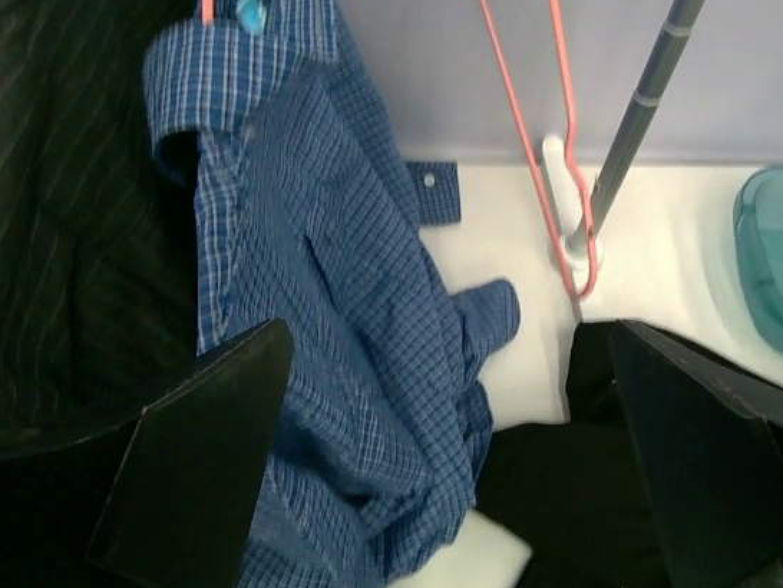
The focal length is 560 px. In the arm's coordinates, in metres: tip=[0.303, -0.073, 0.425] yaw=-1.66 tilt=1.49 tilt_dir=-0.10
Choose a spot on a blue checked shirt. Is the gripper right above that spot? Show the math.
Blue checked shirt: at (311, 208)
Spot straight below the gripper: (420, 549)
Offset right in the image ≈ -0.092 m
Offset up in the image ≈ 0.196 m
Image right, in the arm's axes = (cos(yaw), sin(yaw)) = (cos(-1.66), sin(-1.66)) = (-0.089, -0.996)
Image up, in the arm's axes = (-sin(yaw), cos(yaw)) = (0.996, -0.089)
Move = offset right * image right + offset up * image up = -0.092 * (-0.089, -0.996) + 0.196 * (0.996, -0.089) = (0.203, 0.074) m
Goal = tip + move = (0.303, -0.073) + (0.203, 0.074) = (0.506, 0.001) m
Distance to move = sqrt(0.203^2 + 0.074^2) = 0.216 m
Lined up (within 0.02 m)? 0.216 >= 0.02, so no
